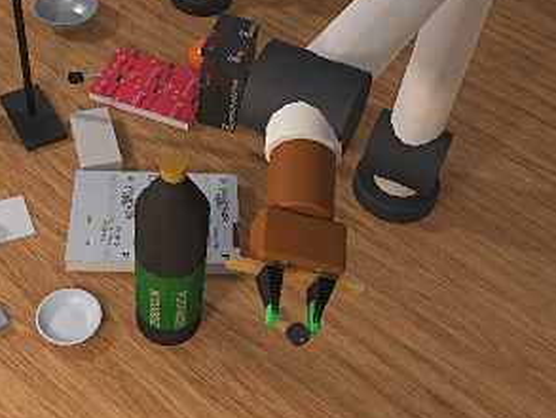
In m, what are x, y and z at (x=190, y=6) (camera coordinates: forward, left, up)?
(1.555, 0.162, 0.375)

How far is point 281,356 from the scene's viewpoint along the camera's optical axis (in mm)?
1149

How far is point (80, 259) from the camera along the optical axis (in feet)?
3.86

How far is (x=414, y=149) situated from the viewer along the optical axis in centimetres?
123.0

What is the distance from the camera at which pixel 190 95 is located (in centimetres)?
141.2

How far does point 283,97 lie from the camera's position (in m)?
0.85

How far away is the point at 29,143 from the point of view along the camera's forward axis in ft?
4.30

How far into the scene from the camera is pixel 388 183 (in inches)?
50.82

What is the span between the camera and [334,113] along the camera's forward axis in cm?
83.8

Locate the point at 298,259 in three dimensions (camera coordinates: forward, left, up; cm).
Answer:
(77.6, -1.8, -4.4)

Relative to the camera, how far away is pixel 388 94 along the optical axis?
58.91 inches

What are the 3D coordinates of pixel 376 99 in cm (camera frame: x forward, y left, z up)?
(148.4, -17.0, 19.0)
